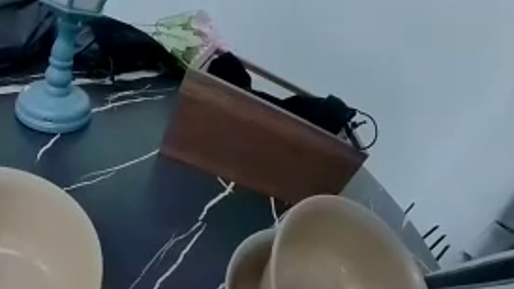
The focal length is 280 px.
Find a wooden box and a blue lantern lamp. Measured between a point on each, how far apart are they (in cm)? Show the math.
Wooden box: pixel (256, 130), depth ≈ 26.5 cm
Blue lantern lamp: pixel (66, 21), depth ≈ 18.2 cm
Difference in the image plane ≈ 17.5 cm
Depth difference = 26.5 - 18.2 = 8.3 cm
Straight-line distance = √(difference in the image plane² + depth difference²) = √(17.5² + 8.3²) = 19.4 cm
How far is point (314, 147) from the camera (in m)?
0.281
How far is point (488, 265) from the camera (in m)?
0.153
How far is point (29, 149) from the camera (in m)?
0.186
